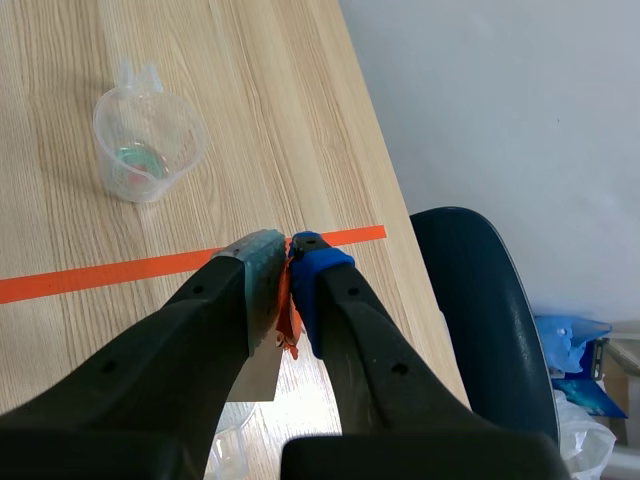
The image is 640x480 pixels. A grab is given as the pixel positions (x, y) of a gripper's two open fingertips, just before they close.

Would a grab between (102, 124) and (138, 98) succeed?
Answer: No

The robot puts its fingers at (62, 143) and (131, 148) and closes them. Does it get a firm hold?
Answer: Yes

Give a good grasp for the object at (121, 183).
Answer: [[81, 115], [125, 133]]

